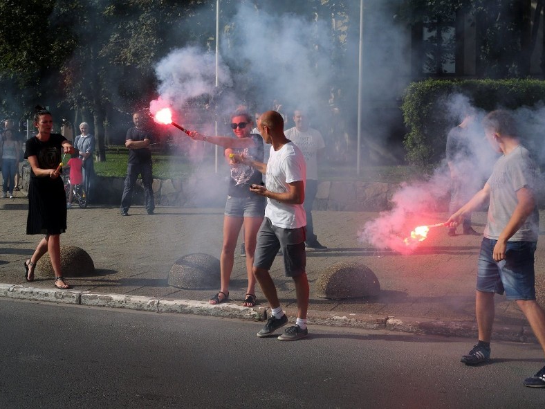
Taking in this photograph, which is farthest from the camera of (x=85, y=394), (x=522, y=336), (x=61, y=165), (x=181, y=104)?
(x=181, y=104)

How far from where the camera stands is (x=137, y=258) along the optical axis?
30.8 feet

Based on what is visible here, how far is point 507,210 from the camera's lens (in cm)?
503

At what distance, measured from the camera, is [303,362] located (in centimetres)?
537

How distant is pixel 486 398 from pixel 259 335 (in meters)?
2.05

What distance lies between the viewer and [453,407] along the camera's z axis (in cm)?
446

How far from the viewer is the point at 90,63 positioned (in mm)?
20526

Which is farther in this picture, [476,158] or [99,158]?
[99,158]

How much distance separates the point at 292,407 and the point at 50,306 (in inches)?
143

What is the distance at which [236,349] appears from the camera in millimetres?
5722

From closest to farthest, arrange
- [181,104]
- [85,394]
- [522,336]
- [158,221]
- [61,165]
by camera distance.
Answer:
[85,394]
[522,336]
[61,165]
[181,104]
[158,221]

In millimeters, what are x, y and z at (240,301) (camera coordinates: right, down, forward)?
(-303, 912, 7019)

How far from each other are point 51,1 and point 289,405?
1255cm

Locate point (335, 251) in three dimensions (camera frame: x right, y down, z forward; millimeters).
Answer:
(840, 625, 9882)

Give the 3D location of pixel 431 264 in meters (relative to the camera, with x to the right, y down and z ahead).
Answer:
(1.90, 0.71, 8.88)

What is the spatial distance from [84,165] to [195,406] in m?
11.7

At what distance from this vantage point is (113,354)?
18.2 feet

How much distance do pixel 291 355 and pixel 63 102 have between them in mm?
25331

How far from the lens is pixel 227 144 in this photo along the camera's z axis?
6.69 m

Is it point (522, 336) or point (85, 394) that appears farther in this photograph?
point (522, 336)

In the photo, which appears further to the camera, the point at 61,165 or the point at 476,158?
the point at 476,158

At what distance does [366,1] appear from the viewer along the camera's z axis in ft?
47.2

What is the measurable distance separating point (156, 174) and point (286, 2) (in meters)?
5.84
